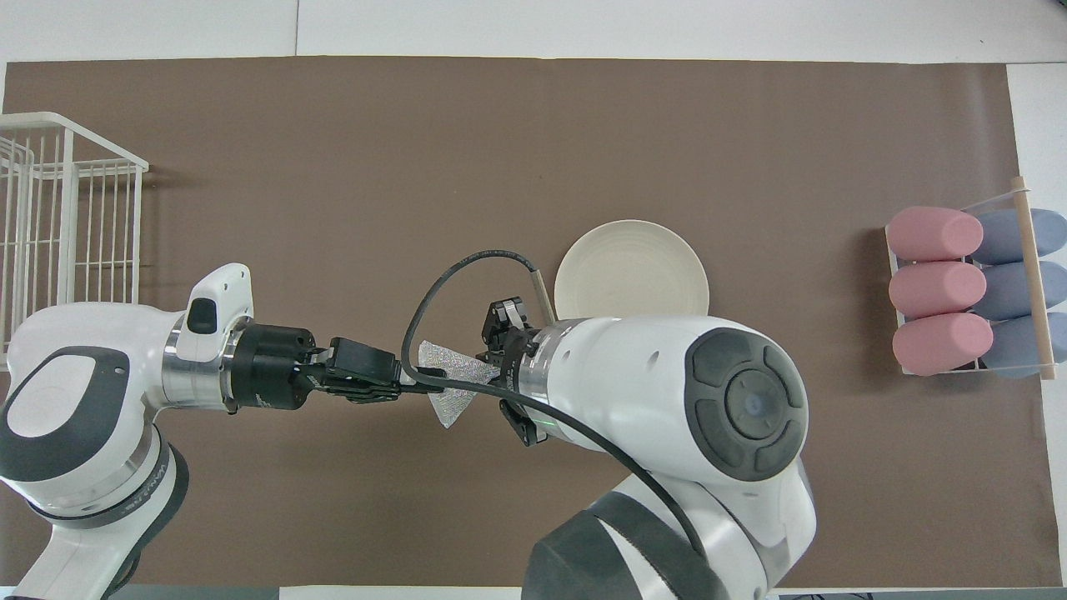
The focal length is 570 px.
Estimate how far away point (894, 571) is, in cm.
81.2
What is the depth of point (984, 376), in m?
0.835
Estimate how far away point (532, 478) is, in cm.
83.0
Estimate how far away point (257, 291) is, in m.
0.852
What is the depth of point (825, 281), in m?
0.856
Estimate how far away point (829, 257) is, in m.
0.869
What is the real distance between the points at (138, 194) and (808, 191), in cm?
101.7
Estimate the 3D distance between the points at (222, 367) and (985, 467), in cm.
100.4
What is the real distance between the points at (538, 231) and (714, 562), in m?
0.639
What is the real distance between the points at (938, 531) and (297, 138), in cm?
110.8
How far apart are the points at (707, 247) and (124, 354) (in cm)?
73.1
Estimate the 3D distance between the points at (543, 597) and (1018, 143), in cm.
102.8
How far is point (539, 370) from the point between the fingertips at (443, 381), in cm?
18.4
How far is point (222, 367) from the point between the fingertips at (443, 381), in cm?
18.6
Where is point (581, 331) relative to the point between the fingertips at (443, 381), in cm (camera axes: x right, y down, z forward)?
11.5, -5.6, -17.0
